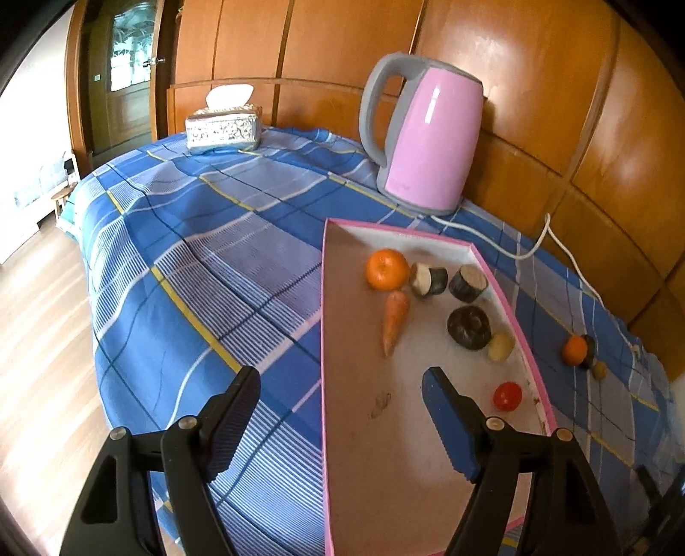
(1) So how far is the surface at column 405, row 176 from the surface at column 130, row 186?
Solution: 477 millimetres
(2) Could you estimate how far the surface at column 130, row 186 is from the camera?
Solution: 333 millimetres
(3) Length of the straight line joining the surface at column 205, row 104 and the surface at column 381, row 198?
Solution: 909 millimetres
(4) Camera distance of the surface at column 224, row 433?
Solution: 70 millimetres
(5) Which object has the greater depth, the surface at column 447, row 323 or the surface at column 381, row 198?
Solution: The surface at column 381, row 198
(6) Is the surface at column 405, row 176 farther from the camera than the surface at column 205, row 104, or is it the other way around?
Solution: The surface at column 205, row 104
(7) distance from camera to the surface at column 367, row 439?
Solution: 151 millimetres
